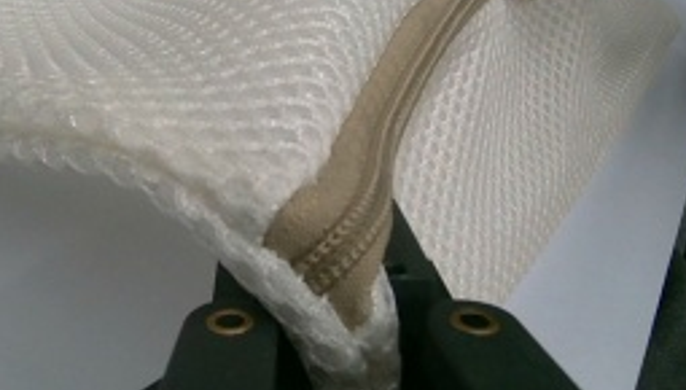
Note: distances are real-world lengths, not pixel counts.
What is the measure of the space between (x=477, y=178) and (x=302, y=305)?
0.297 feet

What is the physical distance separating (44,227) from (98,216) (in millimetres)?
13

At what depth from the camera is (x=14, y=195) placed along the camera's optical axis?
4.21 inches

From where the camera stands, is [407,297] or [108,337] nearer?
[407,297]

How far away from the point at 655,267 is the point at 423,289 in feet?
0.451

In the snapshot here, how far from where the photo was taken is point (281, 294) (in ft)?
0.227

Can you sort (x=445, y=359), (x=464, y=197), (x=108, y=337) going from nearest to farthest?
(x=445, y=359) → (x=108, y=337) → (x=464, y=197)

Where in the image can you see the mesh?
(92, 36)

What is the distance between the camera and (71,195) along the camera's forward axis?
0.112 meters

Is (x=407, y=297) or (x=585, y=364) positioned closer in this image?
(x=407, y=297)

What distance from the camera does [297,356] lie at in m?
0.073

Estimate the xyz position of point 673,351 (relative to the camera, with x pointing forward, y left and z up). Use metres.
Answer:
(0.256, -0.132, -0.063)

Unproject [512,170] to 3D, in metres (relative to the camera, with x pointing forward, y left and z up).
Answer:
(0.164, -0.045, 0.006)

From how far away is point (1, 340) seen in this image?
0.323 feet

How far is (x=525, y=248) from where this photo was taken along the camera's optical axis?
161 mm

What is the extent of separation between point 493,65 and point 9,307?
13.2 cm

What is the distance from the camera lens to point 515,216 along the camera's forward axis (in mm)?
160

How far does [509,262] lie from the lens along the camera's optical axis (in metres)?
0.155
